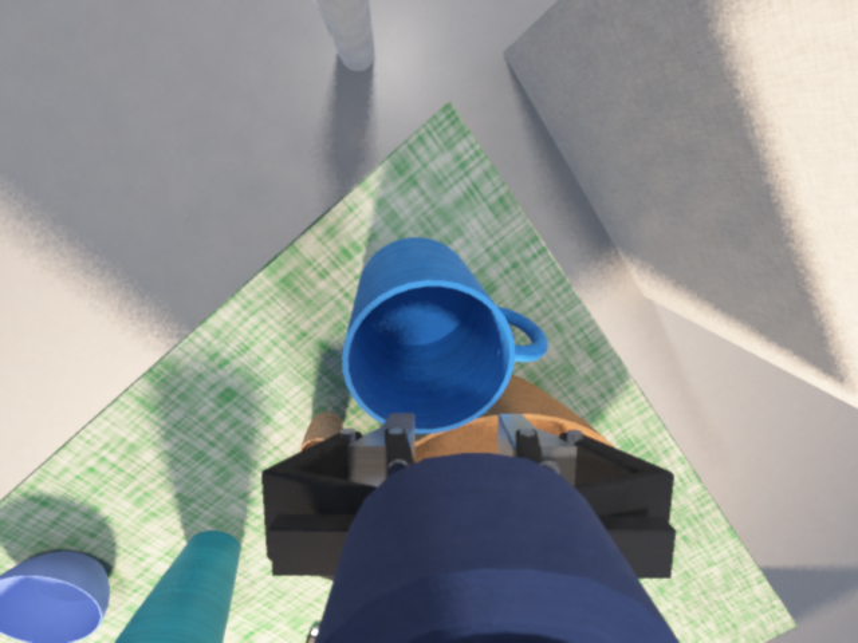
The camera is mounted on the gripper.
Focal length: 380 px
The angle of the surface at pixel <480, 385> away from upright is 0 deg.
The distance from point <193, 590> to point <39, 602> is 0.208 m.
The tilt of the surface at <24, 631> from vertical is 9 deg.
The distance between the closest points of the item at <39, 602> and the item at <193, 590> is 0.060 m.
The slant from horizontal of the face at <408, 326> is 0 deg.
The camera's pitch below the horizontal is 67 deg.
